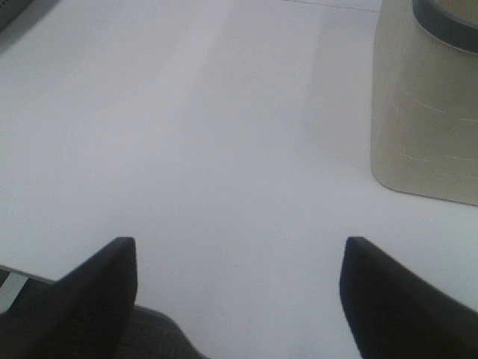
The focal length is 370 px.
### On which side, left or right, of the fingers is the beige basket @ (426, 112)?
right

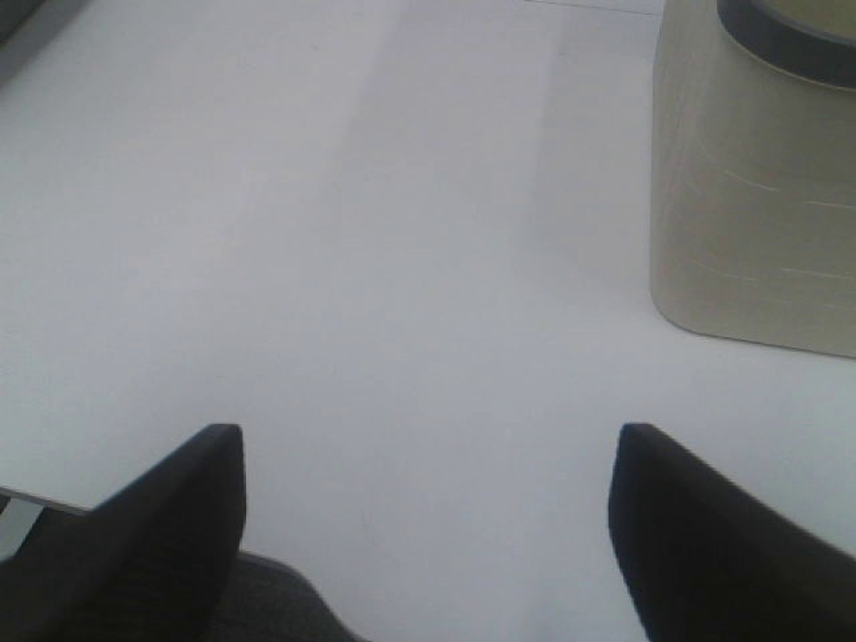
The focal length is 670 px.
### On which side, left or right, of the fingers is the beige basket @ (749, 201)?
right

